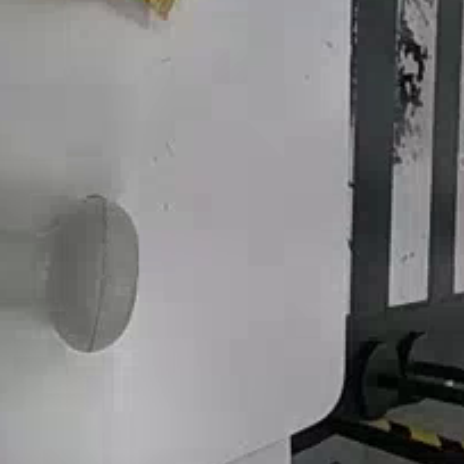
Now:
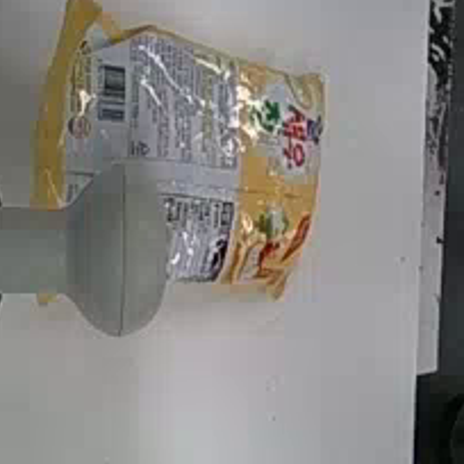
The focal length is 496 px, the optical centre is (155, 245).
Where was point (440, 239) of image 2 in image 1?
[351, 184]
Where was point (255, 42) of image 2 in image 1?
out of view
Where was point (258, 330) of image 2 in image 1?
[139, 66]
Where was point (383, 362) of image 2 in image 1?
[310, 173]
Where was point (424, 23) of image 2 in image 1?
out of view
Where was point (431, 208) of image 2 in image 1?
[341, 150]
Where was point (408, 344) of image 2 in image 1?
[338, 159]
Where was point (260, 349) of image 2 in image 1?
[143, 95]
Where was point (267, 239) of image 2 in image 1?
out of view
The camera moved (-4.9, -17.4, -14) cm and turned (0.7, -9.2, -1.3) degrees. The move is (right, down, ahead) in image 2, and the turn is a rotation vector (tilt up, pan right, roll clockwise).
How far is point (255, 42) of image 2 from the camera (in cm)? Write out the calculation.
In image 1: out of view, so can't triangulate
Depth by eye ≈ 41.6 cm
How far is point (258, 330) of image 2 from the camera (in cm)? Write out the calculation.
In image 1: (139, 66)
Lens distortion: small
Corrected for the turn = (139, 66) rotated by (-0.7, 9.2, 1.3) degrees = (223, 72)
Shift in y = 72 − 330 = -258 px
Pixels from centre = 72 − 245 = -173 px
Depth = (focal length × move down − pixels from centre × move ahead) / shift = (496 × (-17.4) − (-173) × (-14)) / (-258) = (-8630.4 − 2422) / (-258) = -11052.4 / (-258) = 42.8 cm
